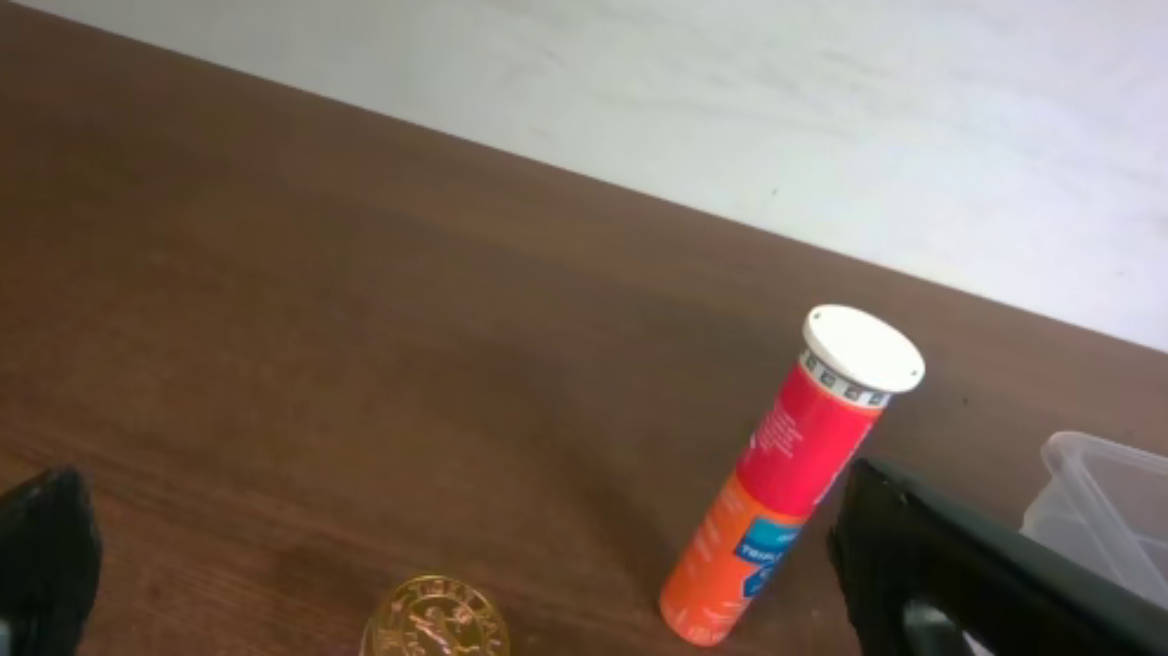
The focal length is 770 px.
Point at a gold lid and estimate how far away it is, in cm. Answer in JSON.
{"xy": [437, 619], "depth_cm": 26.1}
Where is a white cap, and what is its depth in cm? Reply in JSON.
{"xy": [857, 345], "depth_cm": 21.4}
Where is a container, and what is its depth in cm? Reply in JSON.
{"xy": [1157, 503], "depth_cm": 27.4}
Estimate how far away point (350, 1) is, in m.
0.605
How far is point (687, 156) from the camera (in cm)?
60.5
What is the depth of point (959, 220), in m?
0.582
